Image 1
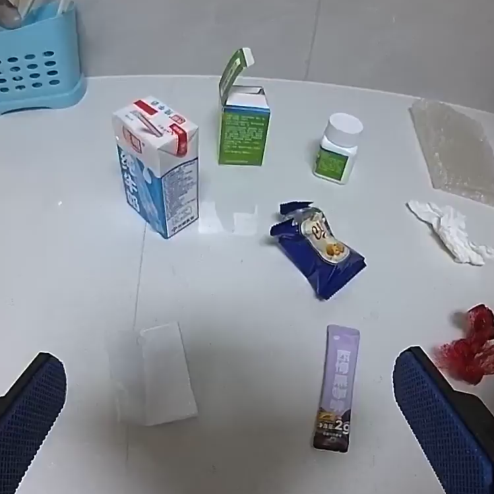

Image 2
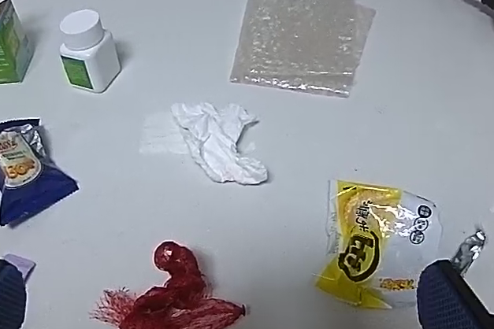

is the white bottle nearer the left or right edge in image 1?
Right
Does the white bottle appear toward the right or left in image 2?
Left
